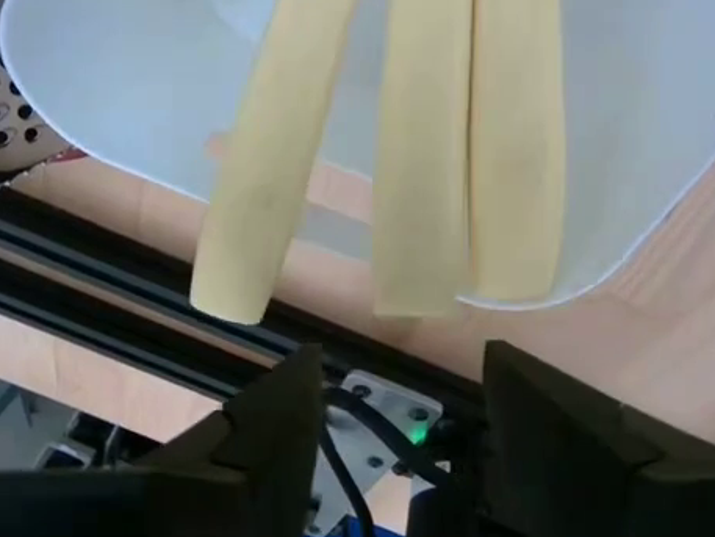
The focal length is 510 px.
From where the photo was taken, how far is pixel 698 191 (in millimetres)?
173

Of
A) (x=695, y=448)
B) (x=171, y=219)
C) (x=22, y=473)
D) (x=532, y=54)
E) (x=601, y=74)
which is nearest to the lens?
(x=22, y=473)

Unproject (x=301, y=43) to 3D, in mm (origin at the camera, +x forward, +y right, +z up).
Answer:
(89, -10, 40)

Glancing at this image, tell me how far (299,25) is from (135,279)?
17.1cm

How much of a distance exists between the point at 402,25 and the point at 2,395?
2.565 metres

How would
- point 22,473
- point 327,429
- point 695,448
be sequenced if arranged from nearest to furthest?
point 22,473 < point 695,448 < point 327,429

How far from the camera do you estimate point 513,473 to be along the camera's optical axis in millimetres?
90

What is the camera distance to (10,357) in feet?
1.035

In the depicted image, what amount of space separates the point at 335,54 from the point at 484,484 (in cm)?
18.9

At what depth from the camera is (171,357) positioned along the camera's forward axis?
262mm

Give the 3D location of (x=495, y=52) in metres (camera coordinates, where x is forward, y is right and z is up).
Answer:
(0.086, 0.023, 0.036)

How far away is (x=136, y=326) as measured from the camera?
0.860ft

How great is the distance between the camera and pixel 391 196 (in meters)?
0.095

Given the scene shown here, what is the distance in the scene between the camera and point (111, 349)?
26.3 centimetres

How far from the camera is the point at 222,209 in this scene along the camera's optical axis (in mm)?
96

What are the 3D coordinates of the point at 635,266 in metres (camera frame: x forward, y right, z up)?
(0.197, 0.108, 0.001)

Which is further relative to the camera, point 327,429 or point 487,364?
point 327,429

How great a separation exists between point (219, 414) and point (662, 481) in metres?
0.056

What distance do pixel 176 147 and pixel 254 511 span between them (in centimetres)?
8.5

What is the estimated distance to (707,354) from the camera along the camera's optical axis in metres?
0.219

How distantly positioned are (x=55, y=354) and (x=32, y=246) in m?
0.100

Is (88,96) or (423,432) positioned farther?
(423,432)

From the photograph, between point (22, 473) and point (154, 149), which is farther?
point (154, 149)
